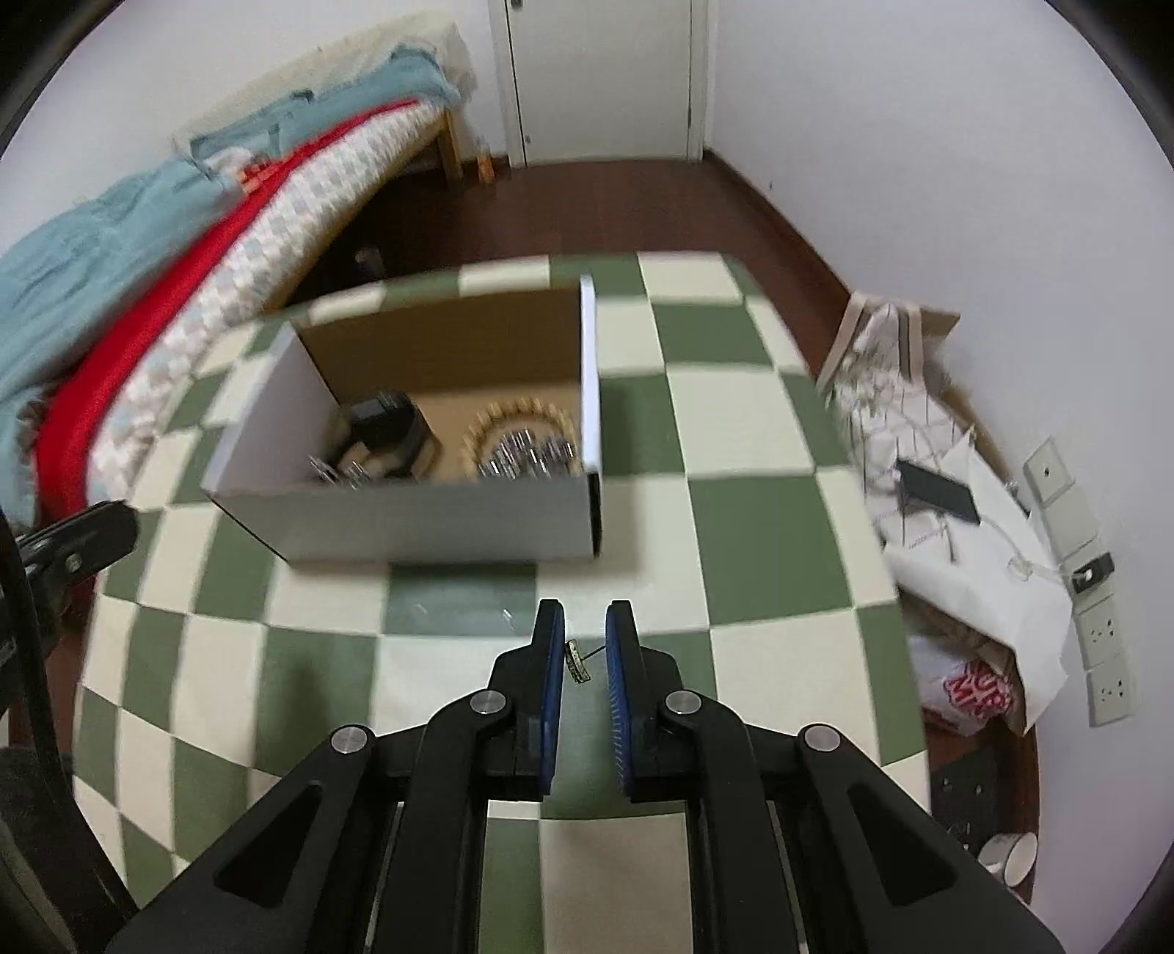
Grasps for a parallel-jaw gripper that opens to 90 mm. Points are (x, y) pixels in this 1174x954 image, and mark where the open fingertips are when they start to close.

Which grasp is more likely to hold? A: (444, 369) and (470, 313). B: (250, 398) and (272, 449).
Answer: A

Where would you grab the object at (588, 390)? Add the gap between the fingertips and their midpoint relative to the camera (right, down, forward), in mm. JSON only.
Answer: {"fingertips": [[558, 418], [628, 415]], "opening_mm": 32, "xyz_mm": [4, -37, 201]}

